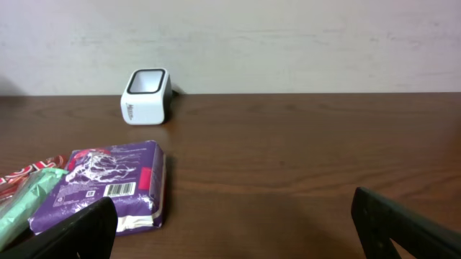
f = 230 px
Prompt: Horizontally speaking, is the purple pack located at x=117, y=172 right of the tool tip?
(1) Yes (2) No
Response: (2)

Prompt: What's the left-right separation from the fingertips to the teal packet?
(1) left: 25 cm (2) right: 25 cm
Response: (1)

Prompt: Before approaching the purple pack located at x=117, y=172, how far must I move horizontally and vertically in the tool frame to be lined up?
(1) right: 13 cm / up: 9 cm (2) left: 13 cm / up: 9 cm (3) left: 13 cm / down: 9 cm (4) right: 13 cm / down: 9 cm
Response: (3)

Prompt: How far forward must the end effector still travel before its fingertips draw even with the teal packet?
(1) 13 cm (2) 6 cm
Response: (1)

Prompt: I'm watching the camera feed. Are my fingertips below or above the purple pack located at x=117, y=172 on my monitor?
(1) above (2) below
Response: (2)

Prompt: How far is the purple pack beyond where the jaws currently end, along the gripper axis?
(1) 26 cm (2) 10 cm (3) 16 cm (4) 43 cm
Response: (3)

